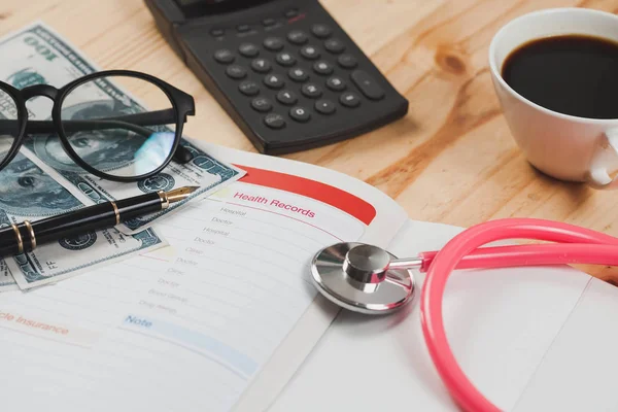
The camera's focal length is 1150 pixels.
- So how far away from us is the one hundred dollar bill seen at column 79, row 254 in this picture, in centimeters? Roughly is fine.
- The distance from the camera to the one hundred dollar bill seen at column 79, row 254 is 47 cm.
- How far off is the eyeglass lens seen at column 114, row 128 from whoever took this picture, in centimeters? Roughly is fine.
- In camera coordinates, the eyeglass lens seen at column 114, row 128 has a depth of 53 cm.
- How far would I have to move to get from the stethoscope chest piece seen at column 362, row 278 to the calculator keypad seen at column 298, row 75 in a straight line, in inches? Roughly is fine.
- As the crow flies, the stethoscope chest piece seen at column 362, row 278 to the calculator keypad seen at column 298, row 75 is 5 in.
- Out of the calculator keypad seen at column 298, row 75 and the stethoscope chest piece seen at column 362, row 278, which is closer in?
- The nearer to the camera, of the calculator keypad seen at column 298, row 75 and the stethoscope chest piece seen at column 362, row 278, is the stethoscope chest piece.
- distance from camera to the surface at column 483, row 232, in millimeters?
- The distance between the lens and the surface at column 483, row 232 is 455 mm.
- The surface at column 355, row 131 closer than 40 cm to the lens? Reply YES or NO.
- NO.
